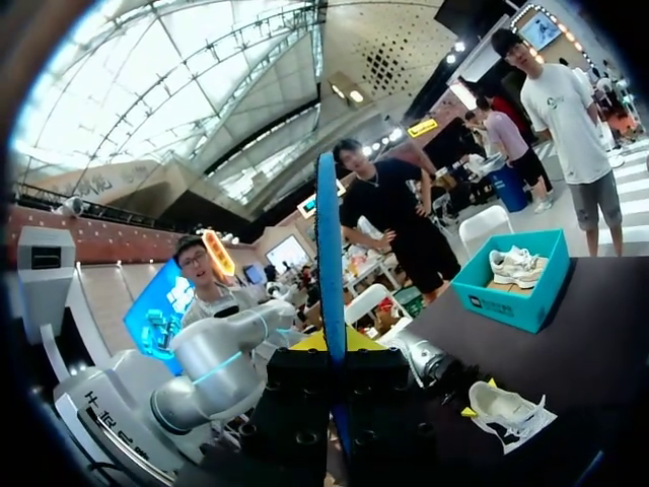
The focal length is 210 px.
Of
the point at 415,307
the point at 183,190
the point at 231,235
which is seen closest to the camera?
the point at 415,307

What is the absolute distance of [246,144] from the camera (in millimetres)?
5208

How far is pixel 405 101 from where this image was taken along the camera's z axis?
4.690 m

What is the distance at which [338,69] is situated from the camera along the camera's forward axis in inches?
177.23

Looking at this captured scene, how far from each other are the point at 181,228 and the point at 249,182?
2.768m

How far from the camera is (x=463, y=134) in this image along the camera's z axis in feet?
14.539

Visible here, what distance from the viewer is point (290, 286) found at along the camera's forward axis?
112.57 inches

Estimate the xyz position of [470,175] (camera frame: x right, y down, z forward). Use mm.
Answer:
(2985, -1691, 3976)

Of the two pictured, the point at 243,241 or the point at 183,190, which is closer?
the point at 183,190

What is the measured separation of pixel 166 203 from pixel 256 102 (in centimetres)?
331.8

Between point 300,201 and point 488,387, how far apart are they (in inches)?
295.31

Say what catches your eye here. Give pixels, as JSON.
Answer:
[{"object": "shoe", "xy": [508, 409]}, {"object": "insole", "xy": [330, 254]}]

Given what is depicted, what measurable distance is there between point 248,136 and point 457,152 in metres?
5.842

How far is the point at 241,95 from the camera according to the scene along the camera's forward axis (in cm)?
367.9

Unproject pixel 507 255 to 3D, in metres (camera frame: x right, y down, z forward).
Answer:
(0.607, 0.020, 0.591)

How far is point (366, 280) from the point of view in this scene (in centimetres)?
312.1

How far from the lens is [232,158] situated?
17.183ft
